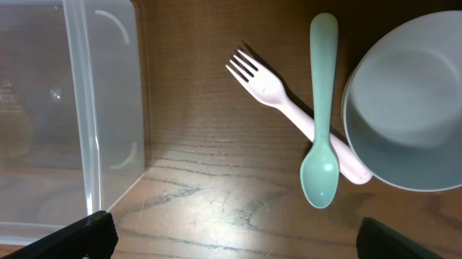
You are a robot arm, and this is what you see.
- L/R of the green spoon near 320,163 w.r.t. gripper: right
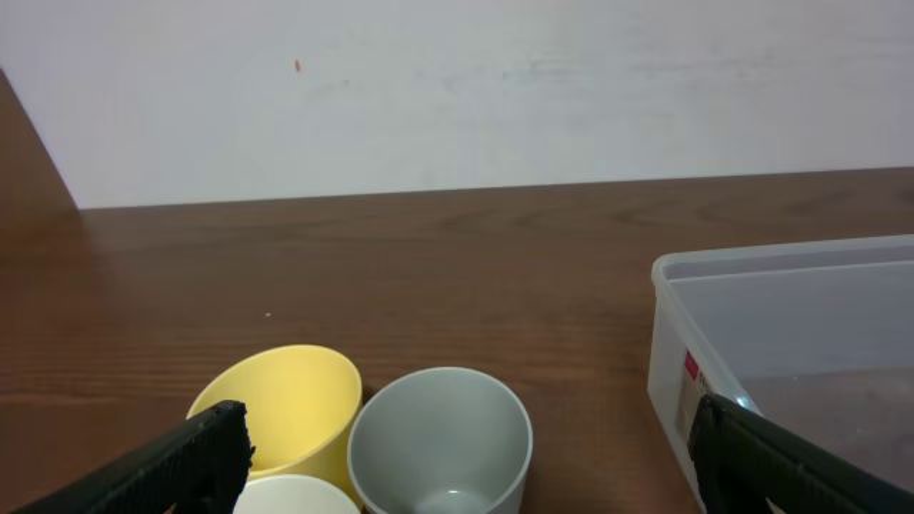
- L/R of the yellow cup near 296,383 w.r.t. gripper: left
